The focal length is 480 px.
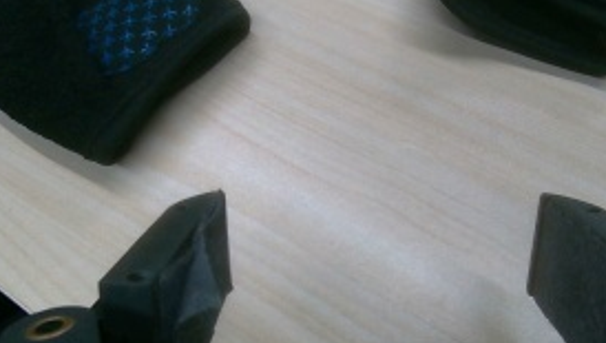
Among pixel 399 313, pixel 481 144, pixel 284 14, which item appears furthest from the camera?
pixel 284 14

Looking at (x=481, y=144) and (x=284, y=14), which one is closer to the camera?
(x=481, y=144)

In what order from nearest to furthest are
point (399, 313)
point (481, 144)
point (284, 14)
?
1. point (399, 313)
2. point (481, 144)
3. point (284, 14)

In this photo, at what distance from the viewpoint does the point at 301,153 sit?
0.477 ft

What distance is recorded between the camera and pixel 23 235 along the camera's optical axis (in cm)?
14.1

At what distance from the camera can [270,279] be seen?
0.127 meters

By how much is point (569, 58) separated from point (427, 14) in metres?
0.049

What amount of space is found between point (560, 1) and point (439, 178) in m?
0.065

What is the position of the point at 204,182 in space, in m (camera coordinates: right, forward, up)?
(-0.029, 0.144, -0.003)

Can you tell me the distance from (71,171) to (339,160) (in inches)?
3.19

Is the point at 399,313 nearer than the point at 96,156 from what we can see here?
Yes

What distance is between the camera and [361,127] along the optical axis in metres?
0.148

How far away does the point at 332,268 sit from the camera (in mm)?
127

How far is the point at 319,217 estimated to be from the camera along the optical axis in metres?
0.135

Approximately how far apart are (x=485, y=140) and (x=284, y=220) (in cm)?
6.5

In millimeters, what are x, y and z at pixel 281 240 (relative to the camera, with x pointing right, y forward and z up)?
(-6, 132, -19)

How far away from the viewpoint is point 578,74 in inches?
5.91

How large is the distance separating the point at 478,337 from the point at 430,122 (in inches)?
2.54

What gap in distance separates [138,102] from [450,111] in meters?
0.094

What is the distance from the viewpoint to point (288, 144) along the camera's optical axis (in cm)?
14.7

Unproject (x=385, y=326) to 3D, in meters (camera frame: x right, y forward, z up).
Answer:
(0.021, 0.118, -0.039)

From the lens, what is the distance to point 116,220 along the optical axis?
140 millimetres

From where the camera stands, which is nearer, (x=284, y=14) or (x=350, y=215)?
(x=350, y=215)
